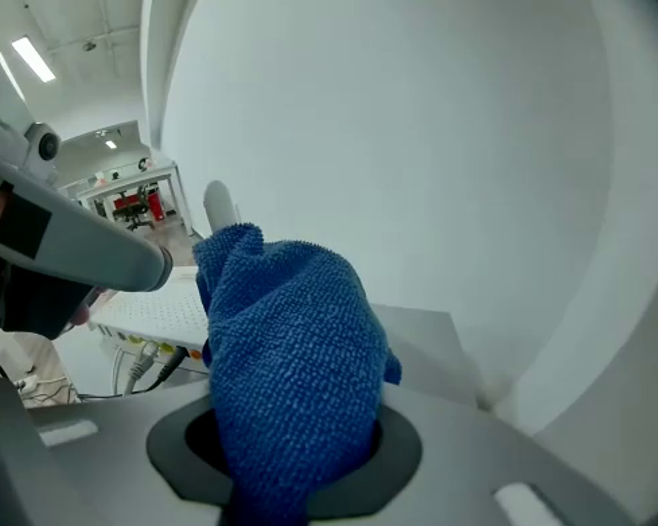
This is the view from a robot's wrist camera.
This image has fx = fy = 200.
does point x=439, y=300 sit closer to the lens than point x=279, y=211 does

Yes.

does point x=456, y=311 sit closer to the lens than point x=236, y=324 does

No.

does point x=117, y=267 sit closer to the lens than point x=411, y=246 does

Yes.

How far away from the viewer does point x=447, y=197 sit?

21.5 cm.

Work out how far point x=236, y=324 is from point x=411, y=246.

25.3 cm.

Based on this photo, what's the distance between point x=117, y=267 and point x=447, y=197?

27.9 cm.

